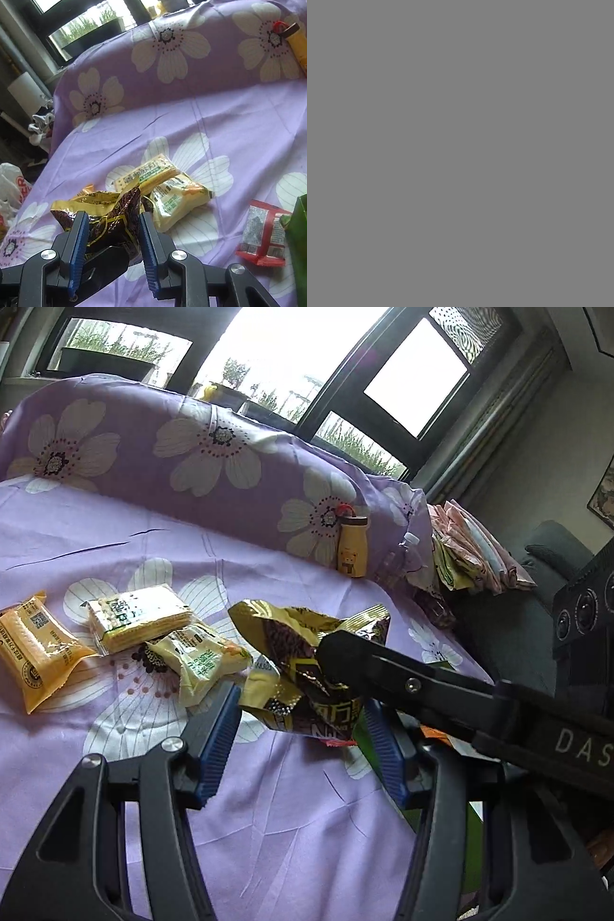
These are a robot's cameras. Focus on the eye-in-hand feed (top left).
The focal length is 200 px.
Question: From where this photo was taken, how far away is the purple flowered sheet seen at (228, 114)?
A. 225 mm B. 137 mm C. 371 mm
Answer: C

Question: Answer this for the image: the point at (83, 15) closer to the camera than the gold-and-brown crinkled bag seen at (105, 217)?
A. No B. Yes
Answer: A

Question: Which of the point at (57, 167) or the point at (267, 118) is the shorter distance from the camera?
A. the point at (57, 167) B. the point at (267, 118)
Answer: B

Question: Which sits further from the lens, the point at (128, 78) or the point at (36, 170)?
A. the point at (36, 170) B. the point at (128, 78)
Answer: A

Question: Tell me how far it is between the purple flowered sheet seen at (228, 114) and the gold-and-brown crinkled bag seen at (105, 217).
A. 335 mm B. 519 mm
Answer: A

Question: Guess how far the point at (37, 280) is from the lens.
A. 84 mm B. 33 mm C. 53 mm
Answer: C

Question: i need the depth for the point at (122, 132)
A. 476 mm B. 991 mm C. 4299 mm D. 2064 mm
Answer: A

